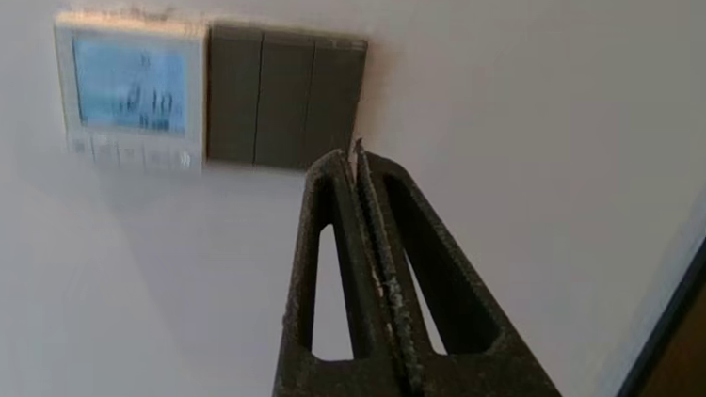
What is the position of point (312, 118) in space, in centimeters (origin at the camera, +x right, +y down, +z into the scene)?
(-2.4, -4.6, 34.8)

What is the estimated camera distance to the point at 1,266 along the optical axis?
1.307 feet

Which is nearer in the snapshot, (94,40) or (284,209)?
(94,40)

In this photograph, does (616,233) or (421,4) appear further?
(616,233)

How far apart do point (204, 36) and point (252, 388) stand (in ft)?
0.865

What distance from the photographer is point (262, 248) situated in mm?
400

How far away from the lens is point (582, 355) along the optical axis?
0.446m

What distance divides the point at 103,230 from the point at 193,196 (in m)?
0.070

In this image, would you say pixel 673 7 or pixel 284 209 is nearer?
pixel 673 7

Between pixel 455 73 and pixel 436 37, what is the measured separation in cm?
2.4

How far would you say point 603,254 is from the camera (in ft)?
1.337

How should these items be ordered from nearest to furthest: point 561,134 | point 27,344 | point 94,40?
point 94,40
point 561,134
point 27,344

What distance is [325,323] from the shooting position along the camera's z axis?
43.6cm

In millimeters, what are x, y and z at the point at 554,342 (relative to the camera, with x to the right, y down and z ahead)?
(137, 100, 440)

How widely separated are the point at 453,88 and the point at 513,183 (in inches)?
2.87

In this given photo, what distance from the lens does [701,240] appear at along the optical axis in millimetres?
405

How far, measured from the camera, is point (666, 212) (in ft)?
1.294

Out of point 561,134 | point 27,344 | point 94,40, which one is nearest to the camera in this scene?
point 94,40

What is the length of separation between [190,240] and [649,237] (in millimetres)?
291

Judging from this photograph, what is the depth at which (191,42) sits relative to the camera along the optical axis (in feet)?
1.055

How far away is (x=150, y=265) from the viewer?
403mm

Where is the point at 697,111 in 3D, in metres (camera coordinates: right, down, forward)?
(0.189, -0.048, 0.363)

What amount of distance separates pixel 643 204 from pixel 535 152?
0.252ft
